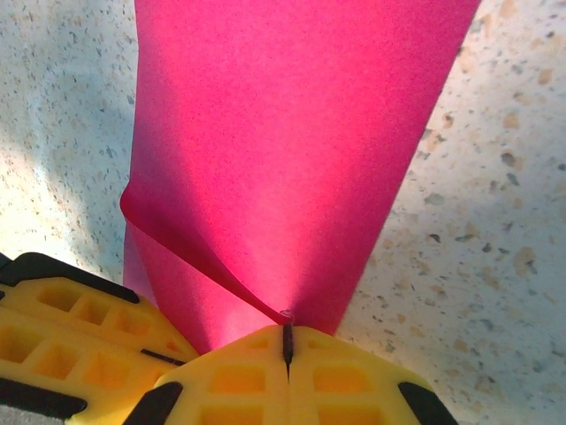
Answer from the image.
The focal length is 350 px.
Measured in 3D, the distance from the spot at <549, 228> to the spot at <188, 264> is 3.9 in.
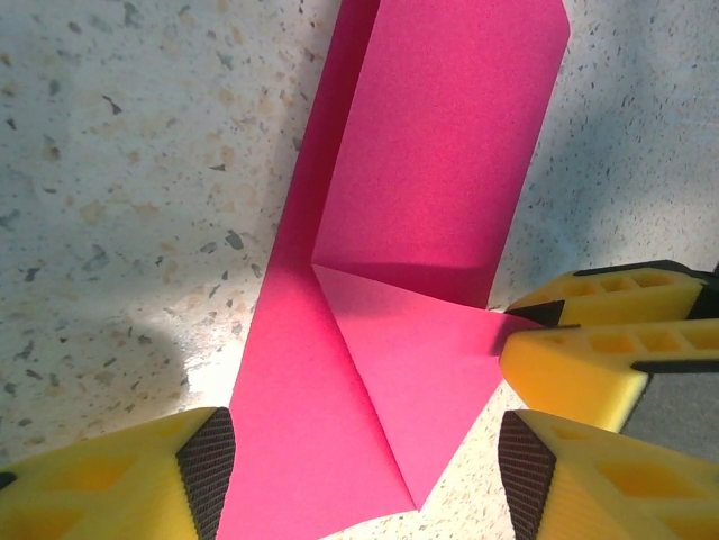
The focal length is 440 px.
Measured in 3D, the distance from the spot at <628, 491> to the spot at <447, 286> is 3.4 in.
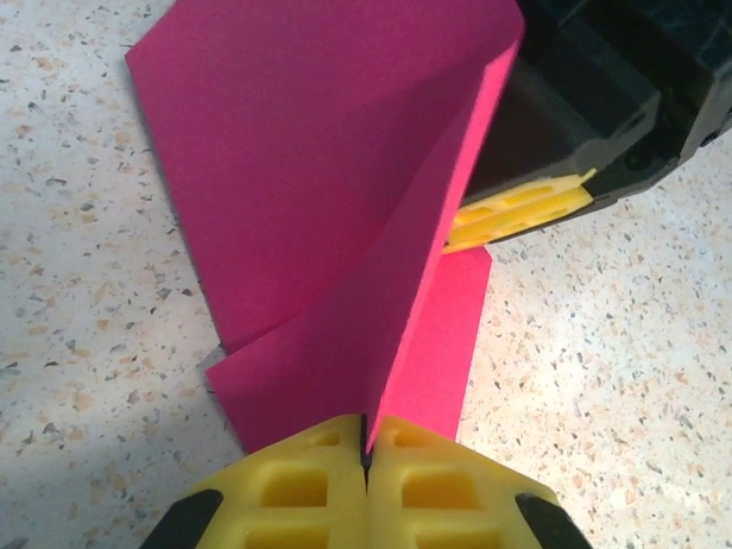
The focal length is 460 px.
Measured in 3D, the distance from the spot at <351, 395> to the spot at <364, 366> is 0.3 in.
